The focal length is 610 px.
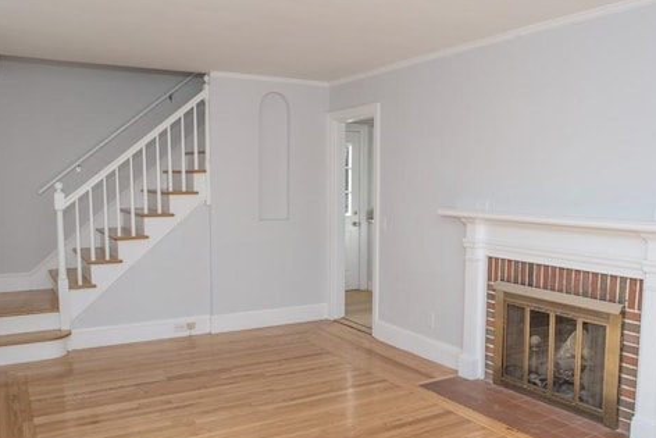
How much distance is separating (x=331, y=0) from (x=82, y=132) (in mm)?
3808

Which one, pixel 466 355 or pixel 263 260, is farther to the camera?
pixel 263 260

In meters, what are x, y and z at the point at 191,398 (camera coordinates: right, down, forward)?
(-0.89, 1.18, 4.03)

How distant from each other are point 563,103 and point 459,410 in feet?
6.55

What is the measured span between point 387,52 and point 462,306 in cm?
200

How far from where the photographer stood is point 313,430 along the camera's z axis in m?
3.46

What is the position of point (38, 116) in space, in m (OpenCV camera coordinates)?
(-2.74, -0.97, 6.06)

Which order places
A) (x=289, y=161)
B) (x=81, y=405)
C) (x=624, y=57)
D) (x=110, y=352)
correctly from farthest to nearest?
1. (x=289, y=161)
2. (x=110, y=352)
3. (x=81, y=405)
4. (x=624, y=57)

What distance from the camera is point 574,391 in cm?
354

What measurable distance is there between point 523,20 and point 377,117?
6.22 feet

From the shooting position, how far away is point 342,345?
5.27m

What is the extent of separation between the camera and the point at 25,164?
6034 millimetres

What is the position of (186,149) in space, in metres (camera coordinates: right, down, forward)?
(-1.47, -0.72, 6.54)

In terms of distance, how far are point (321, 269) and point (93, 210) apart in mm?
2356

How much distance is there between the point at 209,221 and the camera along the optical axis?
18.9ft

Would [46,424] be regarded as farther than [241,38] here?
No

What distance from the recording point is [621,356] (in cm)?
324

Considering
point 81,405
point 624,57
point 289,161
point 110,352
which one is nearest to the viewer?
point 624,57

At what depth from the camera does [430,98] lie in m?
4.76

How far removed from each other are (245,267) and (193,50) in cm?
212

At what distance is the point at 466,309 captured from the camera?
170 inches

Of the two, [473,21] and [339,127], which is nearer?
[473,21]

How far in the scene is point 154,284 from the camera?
18.2 feet
